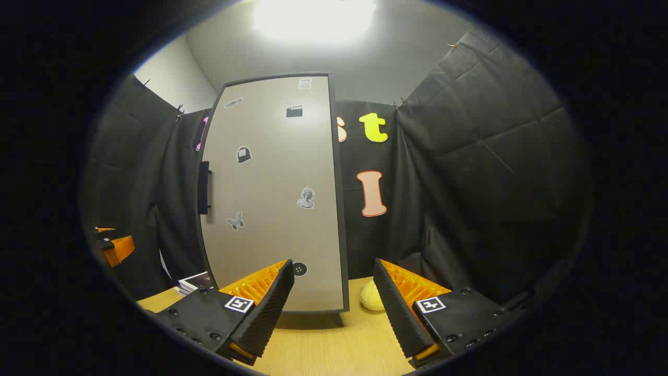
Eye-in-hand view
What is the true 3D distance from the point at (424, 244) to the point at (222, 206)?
86.2cm.
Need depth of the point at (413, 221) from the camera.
82.4cm.
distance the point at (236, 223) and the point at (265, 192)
11.4cm.
